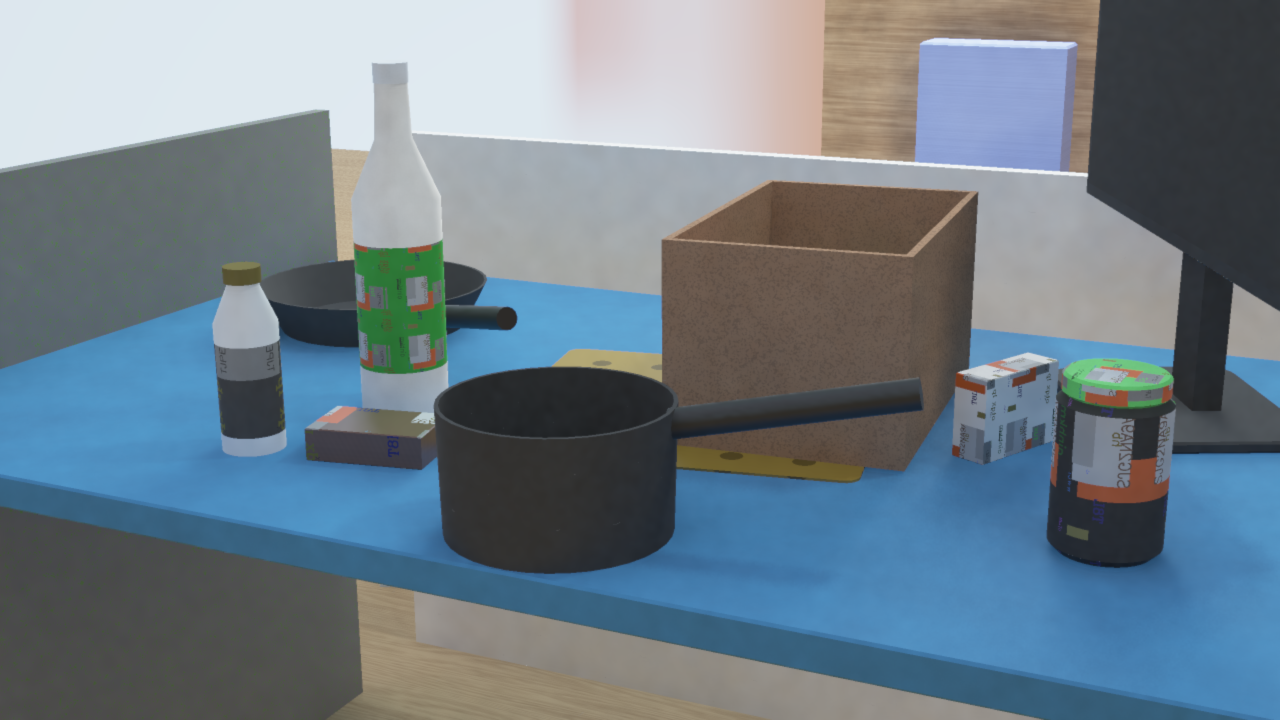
Out of the bottle at <248, 365> and the pot at <594, 476>, which one is the farther away?

The bottle

Out of point <343, 423> and point <303, 297>, which one is the farther away?

Point <303, 297>

Out of point <631, 167> and point <494, 405>, which one is the farther away?

Point <631, 167>

Out of the box at <373, 438> and point <972, 41>, which one is the farther away?

Point <972, 41>

